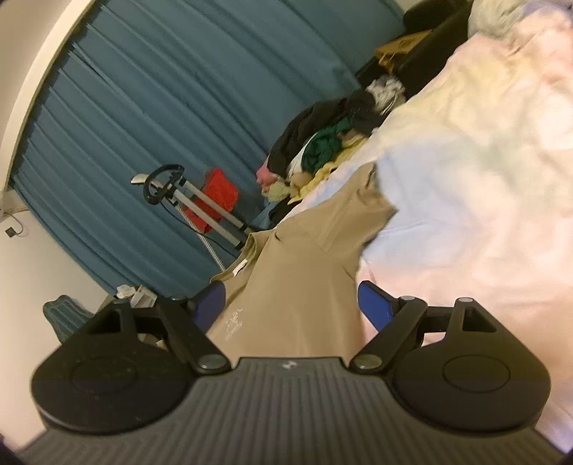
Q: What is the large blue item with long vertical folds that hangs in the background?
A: A curtain.
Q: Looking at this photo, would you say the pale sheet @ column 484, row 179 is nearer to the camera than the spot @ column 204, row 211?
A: Yes
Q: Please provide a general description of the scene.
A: The photo shows a tilted view of an indoor room, with two black gripper fingers in the foreground. A tan piece of clothing lies on a pale, softly coloured sheet, and a heap of assorted fabrics lies beyond it. Long drapery hangs in the background beside a white wall.
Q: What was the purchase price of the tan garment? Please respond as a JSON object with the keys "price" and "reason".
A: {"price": null, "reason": "The purchase price cannot be determined from the photo."}
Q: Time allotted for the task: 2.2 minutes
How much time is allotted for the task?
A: The time allotted for the task is 2.2 minutes.
